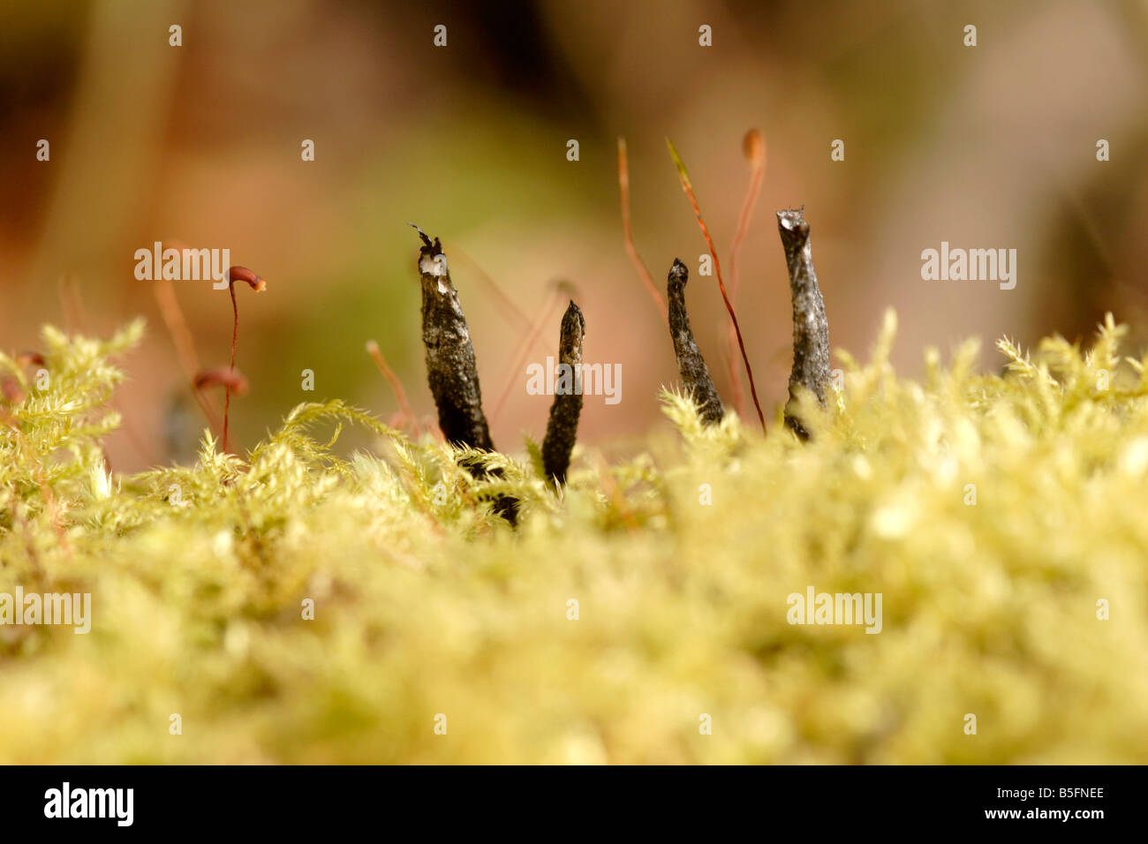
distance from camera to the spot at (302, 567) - 56 millimeters
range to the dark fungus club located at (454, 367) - 67 millimeters
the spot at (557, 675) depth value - 48 millimeters
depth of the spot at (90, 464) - 67 millimeters
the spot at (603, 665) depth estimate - 48 millimeters
